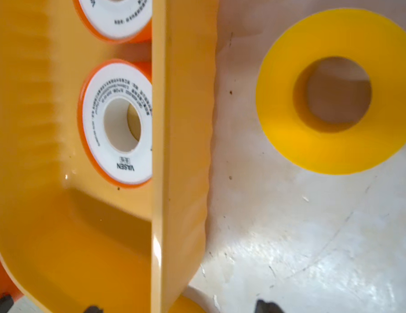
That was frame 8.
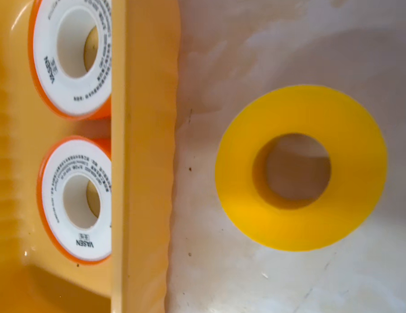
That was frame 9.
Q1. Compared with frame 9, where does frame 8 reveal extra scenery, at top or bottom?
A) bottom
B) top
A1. A

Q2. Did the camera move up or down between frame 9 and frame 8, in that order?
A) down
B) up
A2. A

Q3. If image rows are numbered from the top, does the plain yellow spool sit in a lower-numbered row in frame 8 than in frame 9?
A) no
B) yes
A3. B

